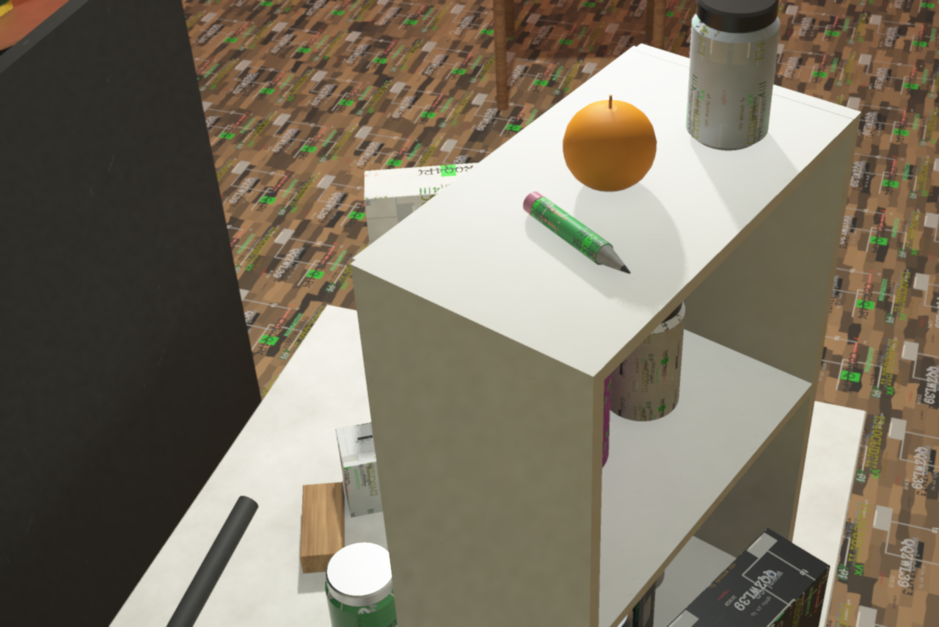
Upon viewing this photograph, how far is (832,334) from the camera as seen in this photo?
2650 mm

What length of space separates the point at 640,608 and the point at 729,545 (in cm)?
16.9

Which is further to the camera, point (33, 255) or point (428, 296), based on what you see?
point (33, 255)

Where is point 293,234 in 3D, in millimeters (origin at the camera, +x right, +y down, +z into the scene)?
(-391, -176, 2994)

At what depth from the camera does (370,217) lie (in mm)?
1449

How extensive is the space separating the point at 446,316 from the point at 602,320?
0.100 meters

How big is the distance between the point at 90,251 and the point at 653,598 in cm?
69.4

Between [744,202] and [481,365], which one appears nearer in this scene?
[481,365]

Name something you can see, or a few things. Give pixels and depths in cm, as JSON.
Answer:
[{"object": "jar", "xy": [360, 587], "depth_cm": 118.6}, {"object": "block", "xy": [321, 525], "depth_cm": 141.1}]

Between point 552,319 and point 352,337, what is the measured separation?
0.867 meters

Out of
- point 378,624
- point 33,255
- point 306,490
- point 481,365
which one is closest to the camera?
point 481,365

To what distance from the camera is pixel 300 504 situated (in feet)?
4.830

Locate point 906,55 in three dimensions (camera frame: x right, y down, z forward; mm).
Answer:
(1129, -666, 3474)

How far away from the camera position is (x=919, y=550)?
222.4 cm

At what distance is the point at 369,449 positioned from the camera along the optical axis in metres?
1.422

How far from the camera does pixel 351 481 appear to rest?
1.418 meters

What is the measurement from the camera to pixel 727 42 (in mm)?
918

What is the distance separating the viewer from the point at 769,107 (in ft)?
3.178
